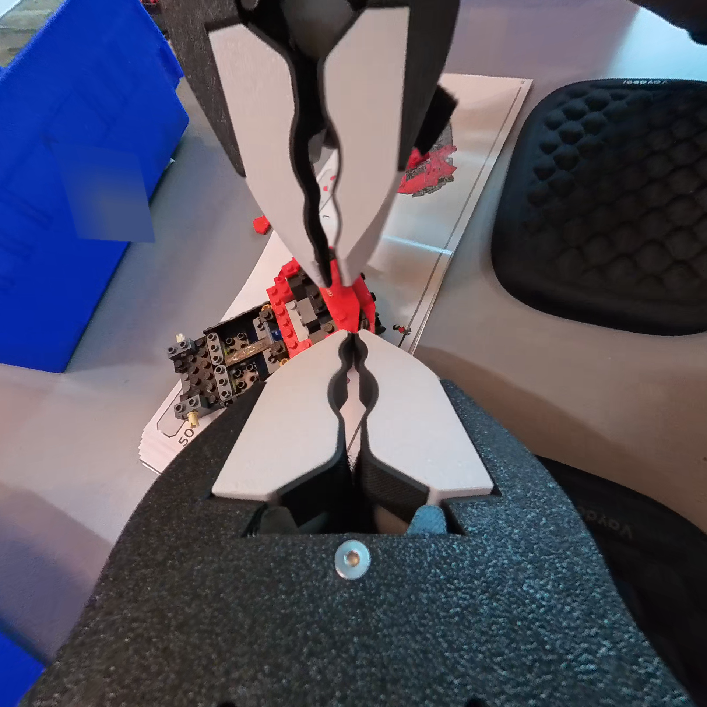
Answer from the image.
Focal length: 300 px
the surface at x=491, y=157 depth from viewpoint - 216 mm
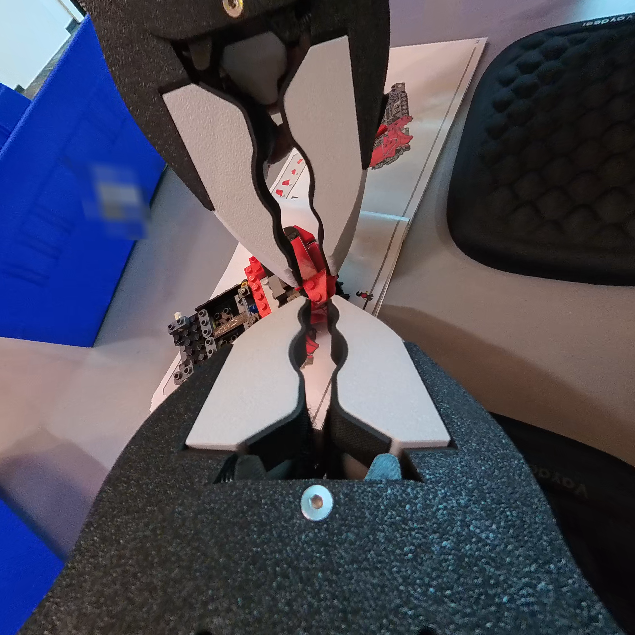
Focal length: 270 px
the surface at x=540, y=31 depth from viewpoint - 181 mm
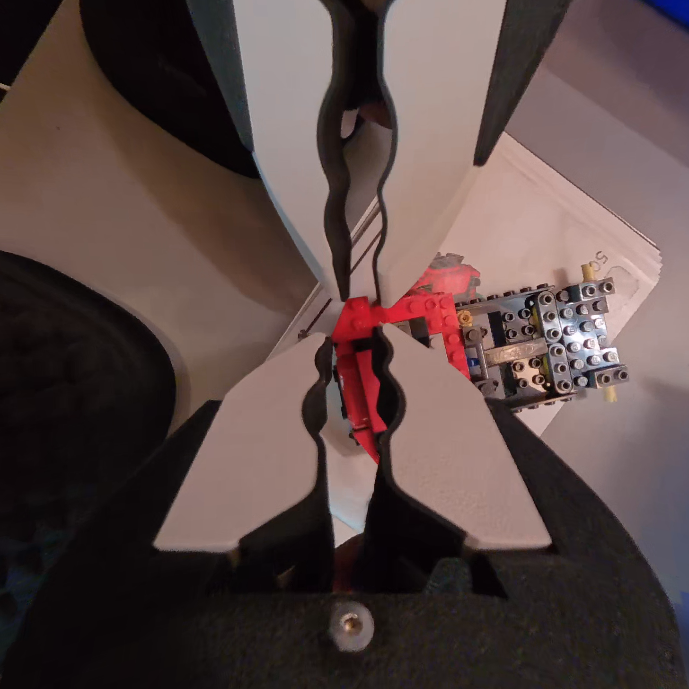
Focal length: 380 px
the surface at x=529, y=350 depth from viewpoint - 172 mm
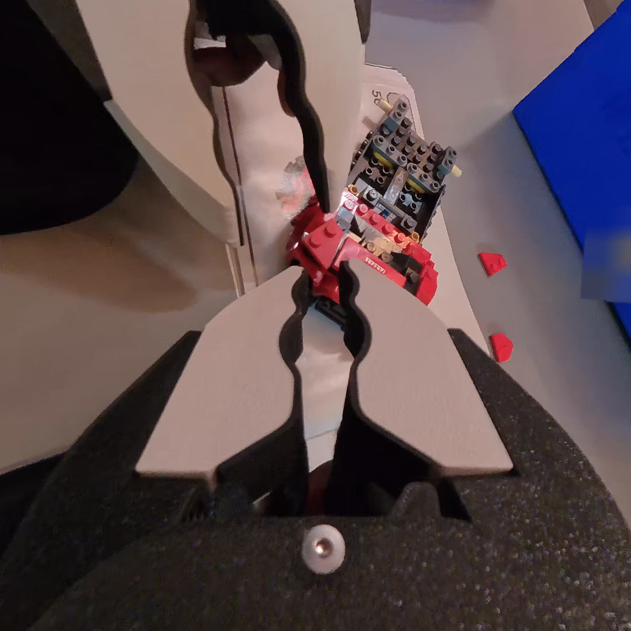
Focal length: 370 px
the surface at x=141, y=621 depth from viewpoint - 47 mm
